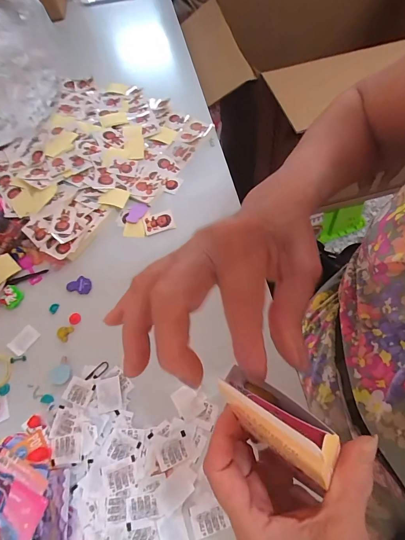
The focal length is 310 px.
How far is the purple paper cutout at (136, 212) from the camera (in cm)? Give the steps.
Edge pixels: (143, 203), (128, 223)
Physical size ≈ 3.4 cm
Size in pixels = sqrt((143 - 128)^2 + (223 - 203)^2) = 25 px
Distance = focal length * physical size / size in pixels = 310 * 3.4 / 25 = 42.2 cm
